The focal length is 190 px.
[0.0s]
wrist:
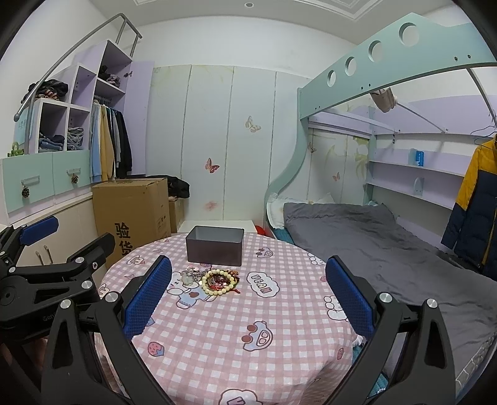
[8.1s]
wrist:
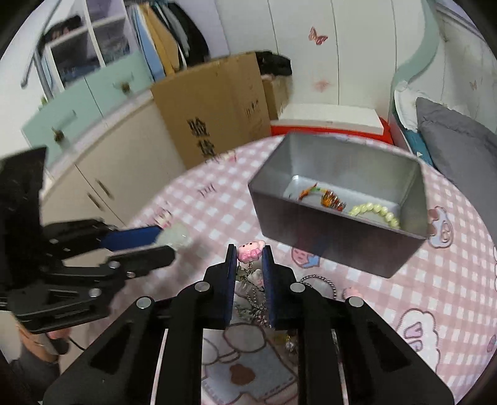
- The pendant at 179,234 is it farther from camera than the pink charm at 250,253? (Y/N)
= Y
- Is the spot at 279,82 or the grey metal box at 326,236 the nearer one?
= grey metal box at 326,236
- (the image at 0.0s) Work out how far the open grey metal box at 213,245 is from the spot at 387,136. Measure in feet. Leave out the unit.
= 6.6
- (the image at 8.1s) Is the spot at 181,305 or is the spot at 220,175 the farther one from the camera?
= spot at 220,175
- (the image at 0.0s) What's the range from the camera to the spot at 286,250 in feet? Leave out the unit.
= 1.8
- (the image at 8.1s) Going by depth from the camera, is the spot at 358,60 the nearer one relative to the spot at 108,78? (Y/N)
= N
